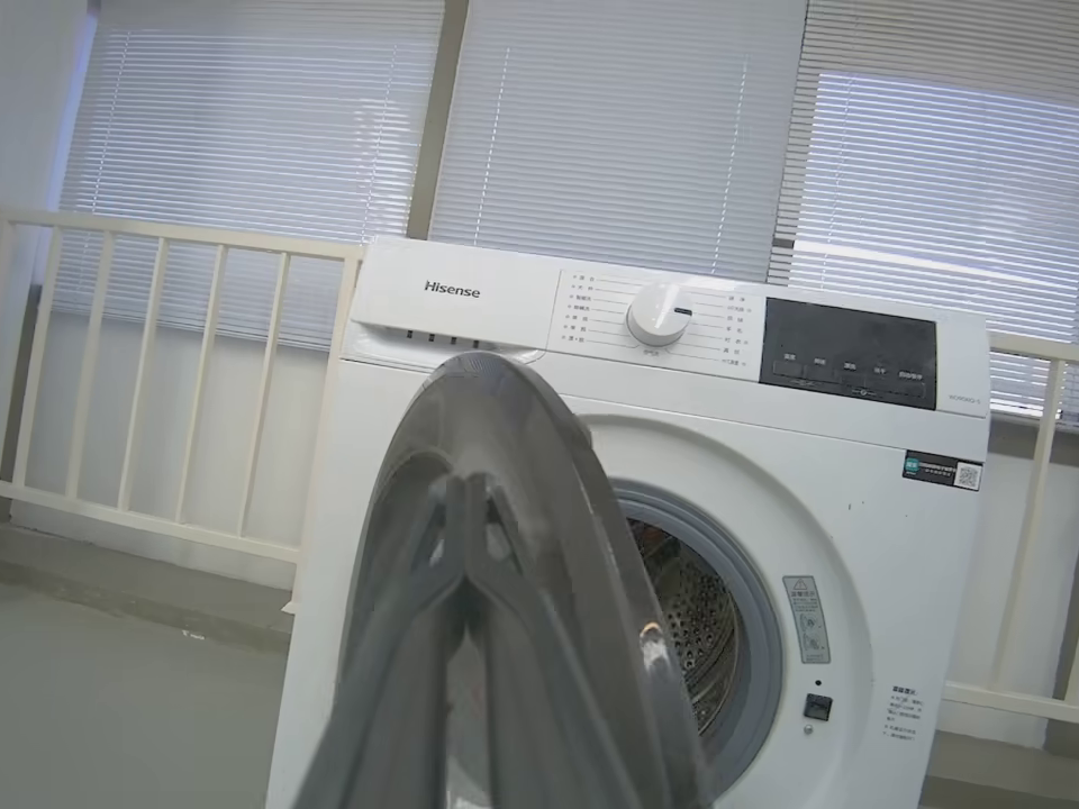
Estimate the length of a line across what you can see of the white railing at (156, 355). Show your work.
Real size: about 69.5 cm
Edge pixels: (137, 528), (172, 224)
Apparent size = sqrt((172 - 137)^2 + (528 - 224)^2) = 306 px
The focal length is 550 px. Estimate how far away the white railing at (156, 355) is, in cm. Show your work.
Depth = focal length * real size / apparent size = 550 * 69.5 / 306 = 124.9 cm
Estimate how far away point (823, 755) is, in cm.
46.2
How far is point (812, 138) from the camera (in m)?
1.18
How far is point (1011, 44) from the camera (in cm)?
112.4
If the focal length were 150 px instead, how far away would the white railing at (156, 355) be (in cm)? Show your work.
Depth = focal length * real size / apparent size = 150 * 69.5 / 306 = 34.1 cm
